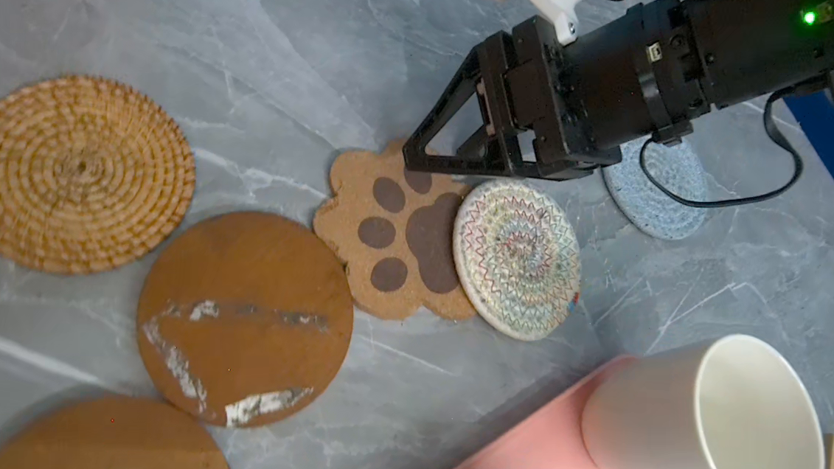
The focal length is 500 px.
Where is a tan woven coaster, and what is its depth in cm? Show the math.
Position in the image: (77, 158)
Opposite edges: (55, 79), (94, 271)
Size in the image = √((94 − 55)² + (271 − 79)²) = 196 px
Physical size ≈ 10.6 cm
Depth = focal length × physical size / size in the image = 500 × 10.6 / 196 = 27.0 cm
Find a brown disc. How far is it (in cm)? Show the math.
Position in the image: (245, 315)
Opposite edges: (137, 319), (352, 319)
Size in the image = 352 − 137 = 215 px
Physical size ≈ 10.8 cm
Depth = focal length × physical size / size in the image = 500 × 10.8 / 215 = 25.1 cm
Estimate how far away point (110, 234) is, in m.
0.26
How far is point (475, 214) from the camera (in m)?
0.33
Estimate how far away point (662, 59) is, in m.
0.22
